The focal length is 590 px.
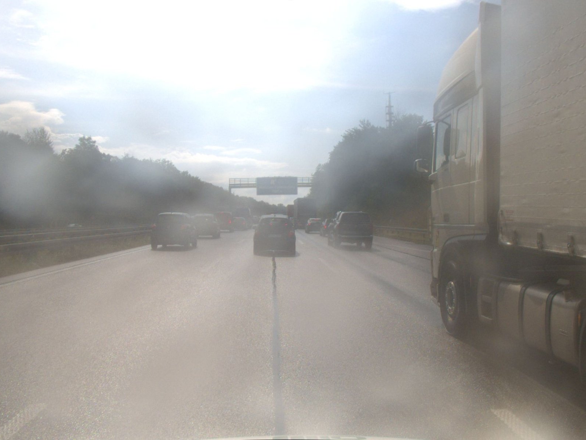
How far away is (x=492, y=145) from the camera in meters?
6.50

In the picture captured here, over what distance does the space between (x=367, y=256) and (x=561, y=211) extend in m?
19.0

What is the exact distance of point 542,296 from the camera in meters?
5.57

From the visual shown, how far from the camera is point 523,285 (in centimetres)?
595

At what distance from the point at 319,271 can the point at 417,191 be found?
51.4 metres

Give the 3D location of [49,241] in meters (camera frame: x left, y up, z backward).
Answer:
(9.30, -0.78, -22.55)

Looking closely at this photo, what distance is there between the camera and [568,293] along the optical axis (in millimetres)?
5122

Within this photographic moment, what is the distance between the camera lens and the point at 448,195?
8.20m

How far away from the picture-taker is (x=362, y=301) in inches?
424

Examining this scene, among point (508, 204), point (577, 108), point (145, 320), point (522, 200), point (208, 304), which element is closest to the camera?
point (577, 108)

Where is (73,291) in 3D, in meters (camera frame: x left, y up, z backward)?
(4.37, -1.36, -11.76)

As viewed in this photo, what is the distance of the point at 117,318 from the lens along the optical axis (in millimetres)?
8698

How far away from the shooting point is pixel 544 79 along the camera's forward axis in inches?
211

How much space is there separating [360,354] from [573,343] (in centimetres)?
244

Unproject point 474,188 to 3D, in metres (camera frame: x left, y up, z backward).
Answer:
(-2.20, 0.37, -7.17)

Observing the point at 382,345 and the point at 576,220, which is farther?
the point at 382,345

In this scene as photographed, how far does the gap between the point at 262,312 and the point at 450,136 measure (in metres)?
3.93

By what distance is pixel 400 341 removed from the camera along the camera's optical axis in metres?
7.40

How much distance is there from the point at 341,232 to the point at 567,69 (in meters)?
23.8

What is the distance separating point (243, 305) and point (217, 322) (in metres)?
1.88

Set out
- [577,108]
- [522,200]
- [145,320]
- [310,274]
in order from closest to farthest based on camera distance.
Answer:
[577,108]
[522,200]
[145,320]
[310,274]

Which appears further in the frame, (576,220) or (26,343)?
(26,343)

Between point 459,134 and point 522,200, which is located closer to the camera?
point 522,200
